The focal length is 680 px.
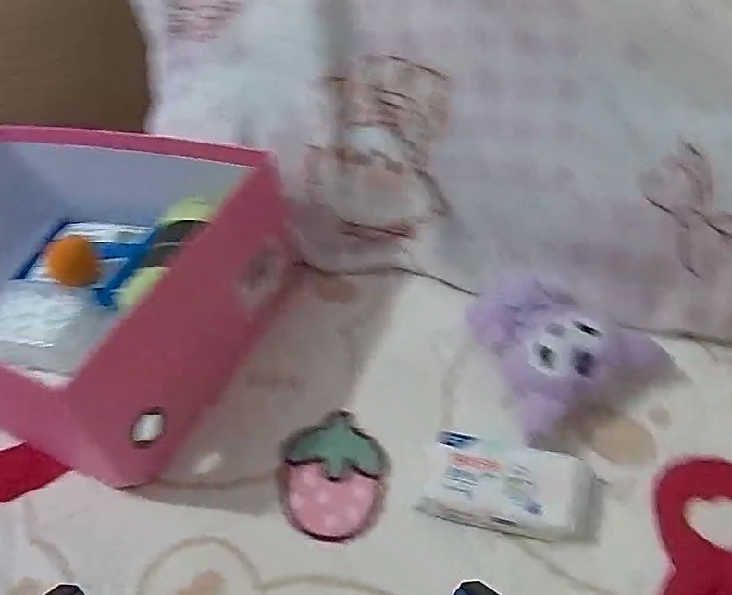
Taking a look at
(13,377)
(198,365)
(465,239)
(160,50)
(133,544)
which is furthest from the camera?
(160,50)

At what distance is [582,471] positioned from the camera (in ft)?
1.111

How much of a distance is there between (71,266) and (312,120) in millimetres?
198

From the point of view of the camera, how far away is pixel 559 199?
1.340 feet

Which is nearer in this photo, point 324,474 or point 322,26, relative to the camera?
point 324,474

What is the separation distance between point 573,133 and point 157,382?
11.18 inches

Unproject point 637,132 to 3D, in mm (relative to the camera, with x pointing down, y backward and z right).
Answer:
(-103, -382, 161)

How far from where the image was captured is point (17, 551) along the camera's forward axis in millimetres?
347

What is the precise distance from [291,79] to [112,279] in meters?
0.192

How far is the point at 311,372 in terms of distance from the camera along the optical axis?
16.79 inches

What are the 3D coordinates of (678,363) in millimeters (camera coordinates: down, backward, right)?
(32, -397, 195)

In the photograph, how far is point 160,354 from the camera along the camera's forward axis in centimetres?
36.5

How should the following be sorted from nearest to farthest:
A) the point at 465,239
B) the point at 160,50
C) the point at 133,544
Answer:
the point at 133,544, the point at 465,239, the point at 160,50

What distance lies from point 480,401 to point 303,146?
0.663ft

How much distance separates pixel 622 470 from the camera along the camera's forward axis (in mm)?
354

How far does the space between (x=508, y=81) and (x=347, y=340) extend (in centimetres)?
19.5

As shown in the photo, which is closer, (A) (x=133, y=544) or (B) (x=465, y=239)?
(A) (x=133, y=544)

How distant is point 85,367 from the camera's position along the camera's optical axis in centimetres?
31.3

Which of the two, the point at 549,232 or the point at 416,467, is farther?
the point at 549,232

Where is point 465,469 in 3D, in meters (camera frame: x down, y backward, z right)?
(0.087, -0.346, 0.052)

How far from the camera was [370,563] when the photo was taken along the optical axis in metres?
0.331

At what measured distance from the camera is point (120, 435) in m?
0.347

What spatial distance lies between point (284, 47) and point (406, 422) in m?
0.263
